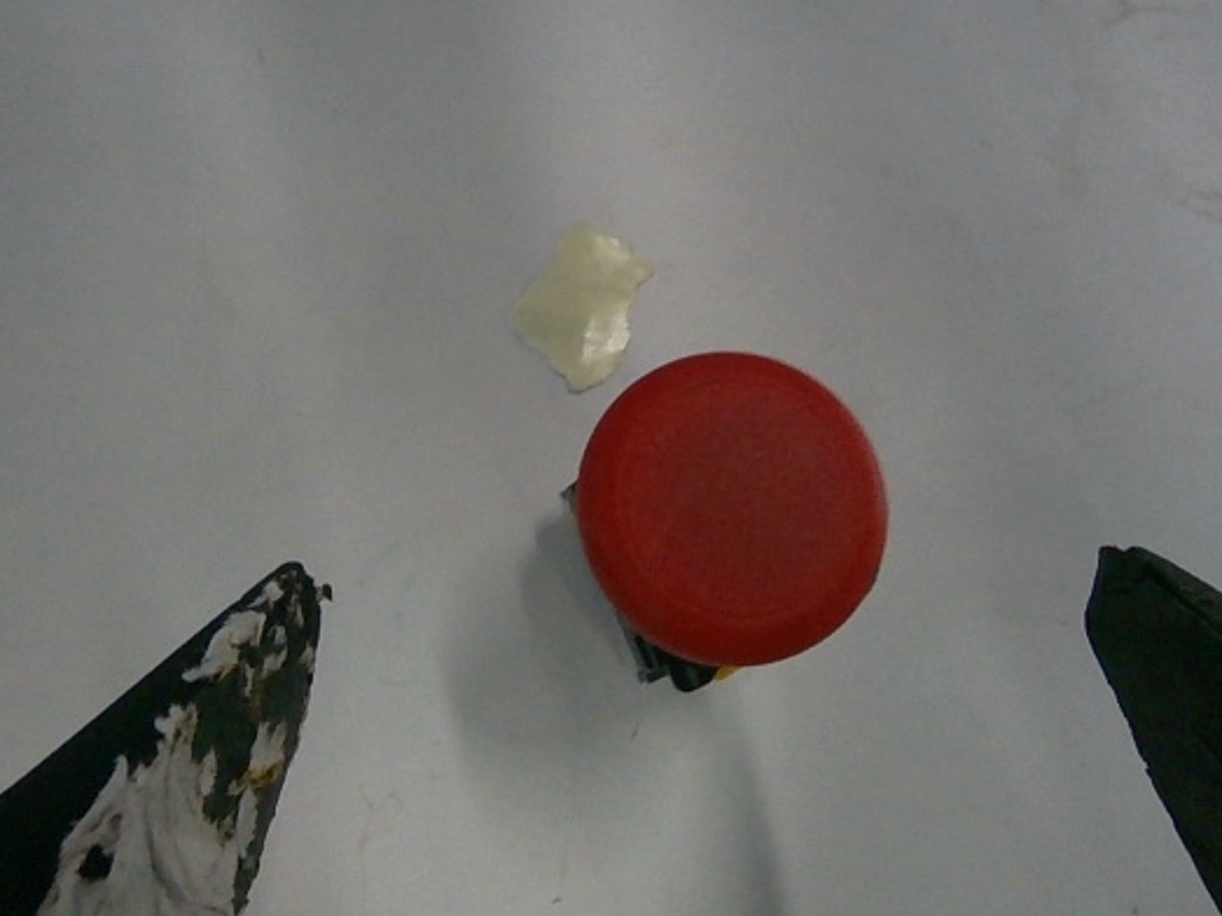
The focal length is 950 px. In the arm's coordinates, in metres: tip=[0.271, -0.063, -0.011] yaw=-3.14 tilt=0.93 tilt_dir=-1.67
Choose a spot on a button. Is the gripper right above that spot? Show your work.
Button: at (732, 508)
Where the gripper would land: (705, 607)
Error right in the image ~ 0.004 m
Error up in the image ~ 0.011 m
Image right, in the arm's axes = (cos(yaw), sin(yaw)) = (cos(-3.14), sin(-3.14)) = (-1.000, -0.002)
Image up, in the arm's axes = (-sin(yaw), cos(yaw)) = (0.002, -1.000)
Move = error right * image right + error up * image up = 0.004 * (-1.000, -0.002) + 0.011 * (0.002, -1.000) = (-0.004, -0.011) m
Target = tip + move = (0.271, -0.063) + (-0.004, -0.011) = (0.267, -0.074) m
Length of the move = sqrt((-0.004)**2 + (-0.011)**2) = 0.012 m
Lined up (within 0.02 m)? 0.012 < 0.02, so yes
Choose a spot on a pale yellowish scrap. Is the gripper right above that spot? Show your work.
Pale yellowish scrap: at (582, 307)
Where the gripper would land: (705, 607)
Error right in the image ~ -0.009 m
Error up in the image ~ 0.070 m
Image right, in the arm's axes = (cos(yaw), sin(yaw)) = (cos(-3.14), sin(-3.14)) = (-1.000, -0.002)
Image up, in the arm's axes = (-sin(yaw), cos(yaw)) = (0.002, -1.000)
Move = error right * image right + error up * image up = -0.009 * (-1.000, -0.002) + 0.070 * (0.002, -1.000) = (0.009, -0.070) m
Target = tip + move = (0.271, -0.063) + (0.009, -0.070) = (0.280, -0.133) m
Length of the move = sqrt(0.009**2 + (-0.070)**2) = 0.071 m
Lined up (within 0.02 m)? 0.071 >= 0.02, so no
